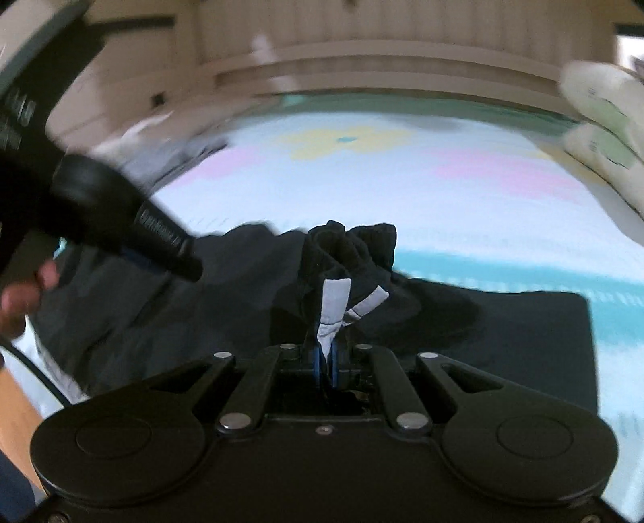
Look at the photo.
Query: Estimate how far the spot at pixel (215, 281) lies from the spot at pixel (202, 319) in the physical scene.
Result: 46 mm.
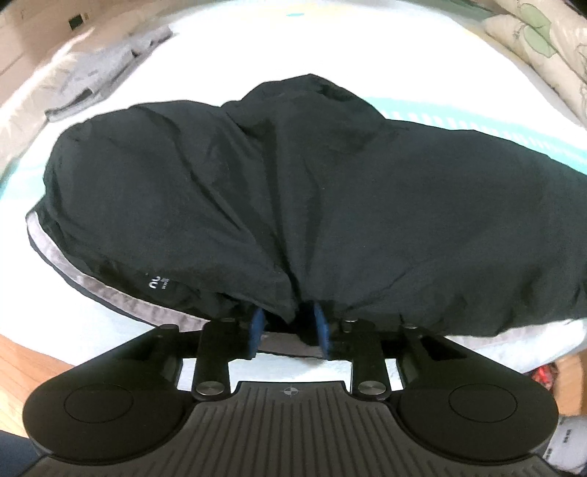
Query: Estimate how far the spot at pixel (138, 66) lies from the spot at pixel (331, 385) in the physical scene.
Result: 640 mm.
